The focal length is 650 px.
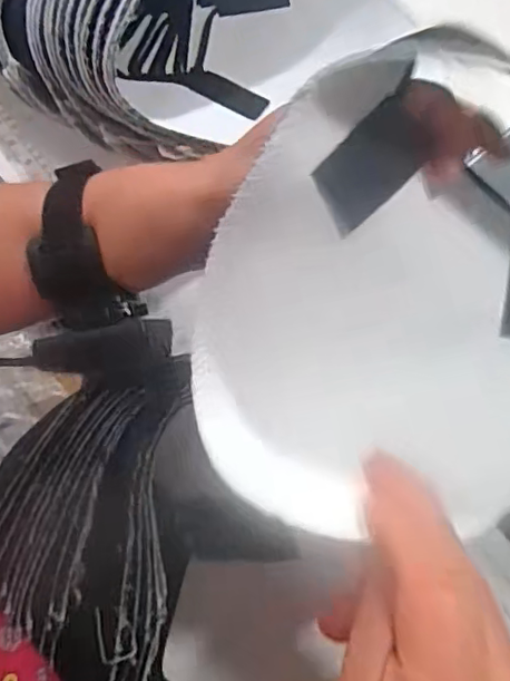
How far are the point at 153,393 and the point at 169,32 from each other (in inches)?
11.85

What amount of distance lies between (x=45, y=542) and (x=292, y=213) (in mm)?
204

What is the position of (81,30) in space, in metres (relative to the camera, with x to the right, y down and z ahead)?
(-0.111, -0.199, 0.377)

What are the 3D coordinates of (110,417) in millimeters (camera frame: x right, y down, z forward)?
(-77, 36, 344)

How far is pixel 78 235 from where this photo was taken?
0.307 metres

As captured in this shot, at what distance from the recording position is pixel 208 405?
0.279 metres

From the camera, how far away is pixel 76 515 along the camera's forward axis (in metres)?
0.333

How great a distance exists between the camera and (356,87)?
25.7 centimetres

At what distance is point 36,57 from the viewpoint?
1.384 ft

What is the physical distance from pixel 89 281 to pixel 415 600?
19.7cm

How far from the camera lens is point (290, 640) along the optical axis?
0.365 m

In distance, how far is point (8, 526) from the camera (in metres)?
0.348

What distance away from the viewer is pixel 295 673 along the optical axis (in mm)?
363

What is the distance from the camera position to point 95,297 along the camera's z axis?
1.082 ft

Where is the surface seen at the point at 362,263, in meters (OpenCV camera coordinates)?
(0.045, -0.037, 0.288)
